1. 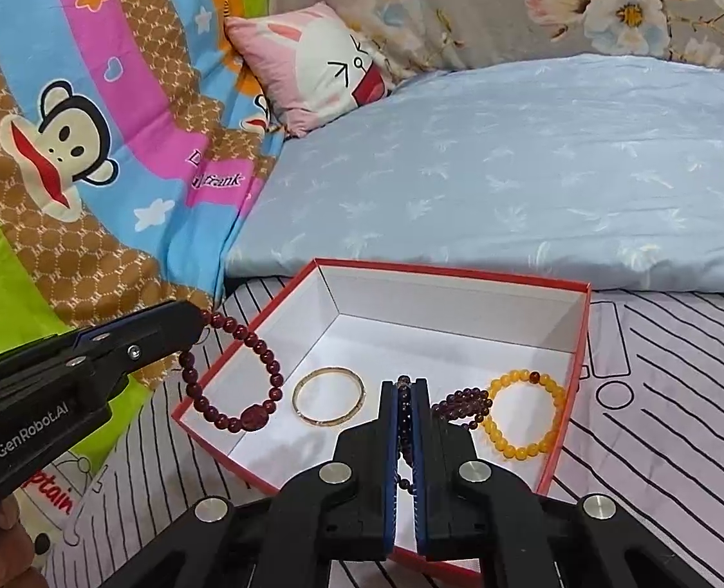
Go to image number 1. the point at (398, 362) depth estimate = 0.310 m
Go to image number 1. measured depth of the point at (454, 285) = 0.281 m
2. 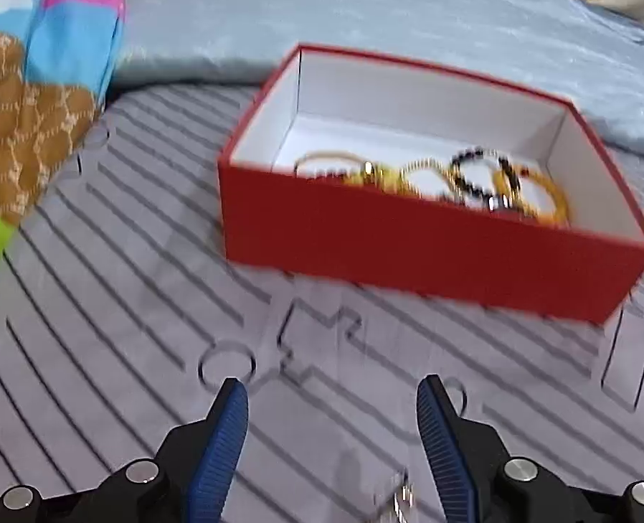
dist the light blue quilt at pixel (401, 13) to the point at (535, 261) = 0.462 m
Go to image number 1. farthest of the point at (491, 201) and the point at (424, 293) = the point at (491, 201)
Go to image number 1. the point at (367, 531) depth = 0.065 m
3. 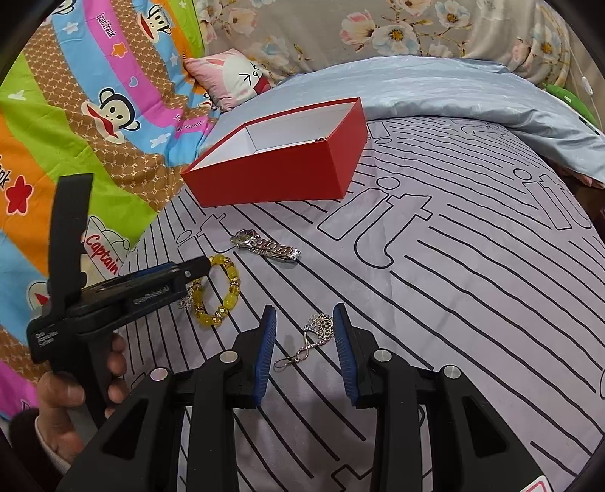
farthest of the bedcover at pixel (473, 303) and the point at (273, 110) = the point at (273, 110)
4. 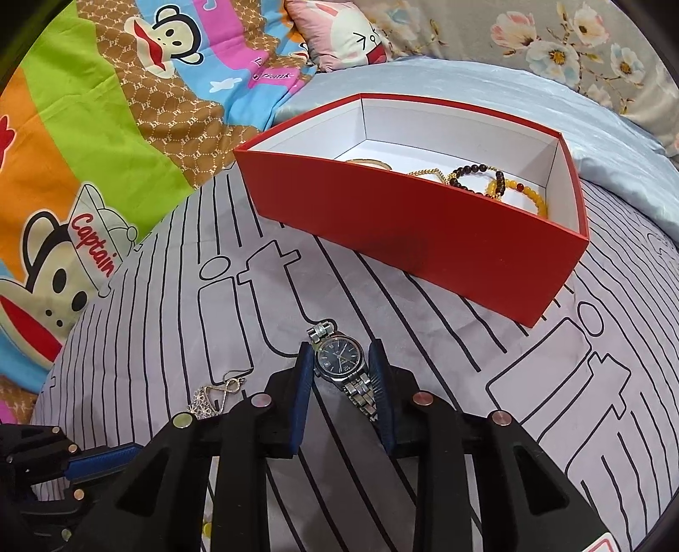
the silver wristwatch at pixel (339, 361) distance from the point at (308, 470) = 0.055 m
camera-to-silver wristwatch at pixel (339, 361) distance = 0.120 m
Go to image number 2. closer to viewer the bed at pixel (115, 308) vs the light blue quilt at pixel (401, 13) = the bed
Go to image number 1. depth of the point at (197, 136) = 0.617 m
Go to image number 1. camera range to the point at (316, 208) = 0.497 m
